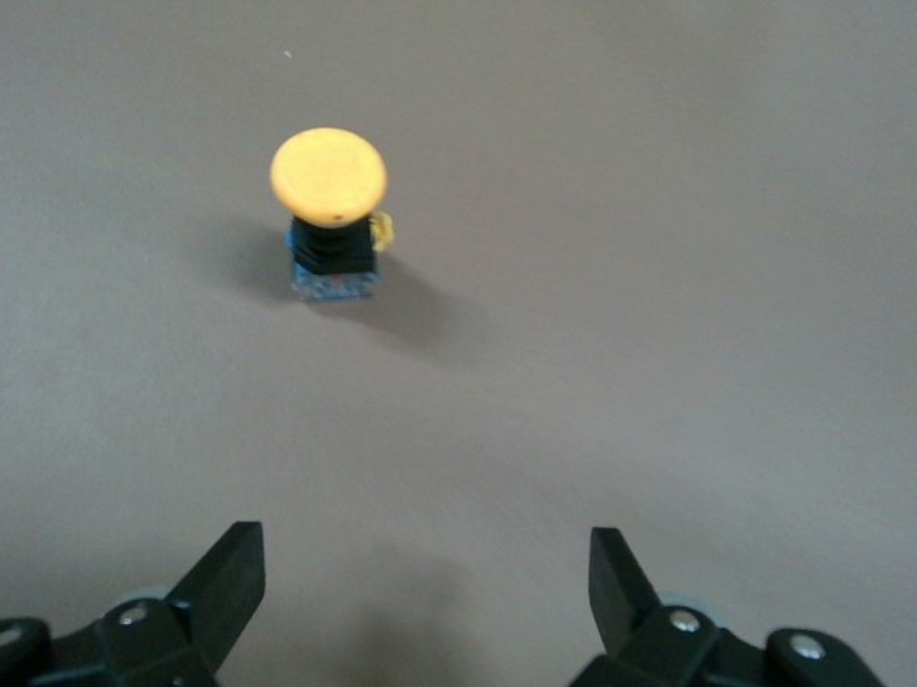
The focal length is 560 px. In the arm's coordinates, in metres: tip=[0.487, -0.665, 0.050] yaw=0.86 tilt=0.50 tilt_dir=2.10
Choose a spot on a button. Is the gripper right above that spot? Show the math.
Button: at (331, 215)
Going straight down, the gripper lands at: (410, 563)
Offset right in the picture ≈ -0.035 m
Offset up in the picture ≈ 0.105 m
Picture right, in the arm's axes = (cos(yaw), sin(yaw)) = (cos(0.86), sin(0.86)) = (0.652, 0.758)
Picture up, in the arm's axes = (-sin(yaw), cos(yaw)) = (-0.758, 0.652)
Move = offset right × picture right + offset up × picture up = -0.035 × (0.652, 0.758) + 0.105 × (-0.758, 0.652) = (-0.102, 0.042) m
New position = tip + move = (0.487, -0.665) + (-0.102, 0.042) = (0.385, -0.623) m
Length of the move = √((-0.102)² + 0.042²) = 0.110 m
Lined up (within 0.02 m)? 0.110 ≥ 0.02, so no
